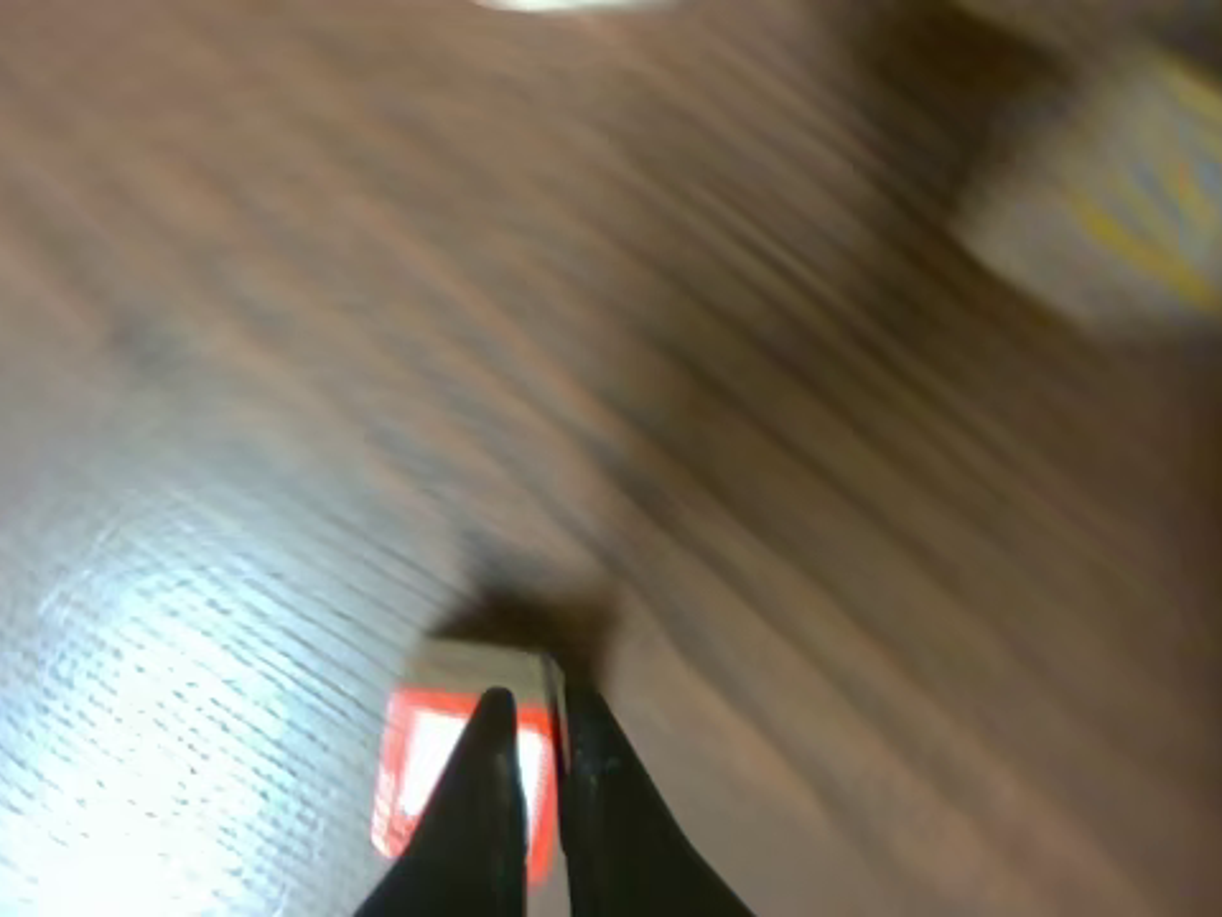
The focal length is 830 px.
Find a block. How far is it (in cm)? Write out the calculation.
Position in the image: (1134, 205)
Edges: (1064, 317), (1212, 79)
Span in pixels = √((1212 − 1064)² + (317 − 79)²) = 280 px
Actual span ≈ 5.4 cm
Depth = focal length × actual span ÷ span in pixels = 830 × 5.4 ÷ 280 = 16.0 cm
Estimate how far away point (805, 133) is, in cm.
16.1
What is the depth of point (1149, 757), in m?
0.172
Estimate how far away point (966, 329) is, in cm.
16.5
